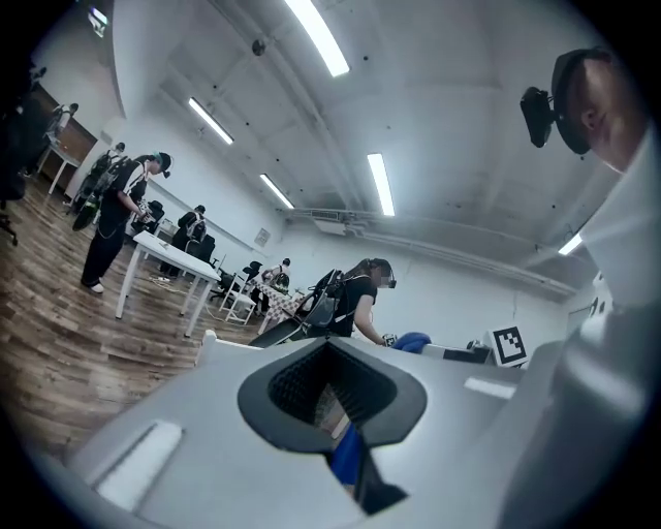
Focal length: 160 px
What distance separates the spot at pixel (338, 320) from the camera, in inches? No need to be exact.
It's 38 inches away.
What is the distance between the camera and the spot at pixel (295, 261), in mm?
Roughly 4974 millimetres from the viewpoint.
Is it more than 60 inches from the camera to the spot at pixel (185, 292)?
Yes
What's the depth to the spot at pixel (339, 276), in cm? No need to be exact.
The spot at pixel (339, 276) sits about 112 centimetres away.
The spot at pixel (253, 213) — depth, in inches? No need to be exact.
Maybe 188 inches.
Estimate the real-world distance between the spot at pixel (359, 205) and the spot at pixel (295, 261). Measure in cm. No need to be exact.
Roughly 263 centimetres in a straight line.
